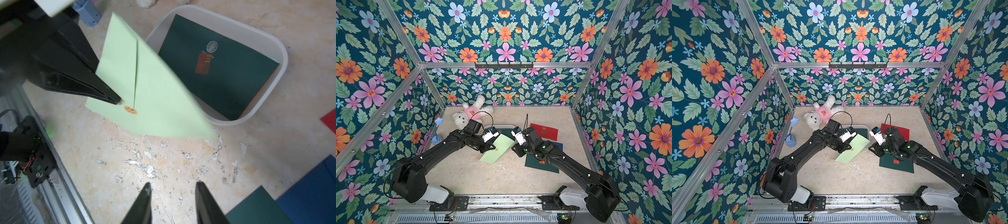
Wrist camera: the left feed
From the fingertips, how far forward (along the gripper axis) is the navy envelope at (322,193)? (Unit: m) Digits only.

0.062

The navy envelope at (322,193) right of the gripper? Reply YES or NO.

YES

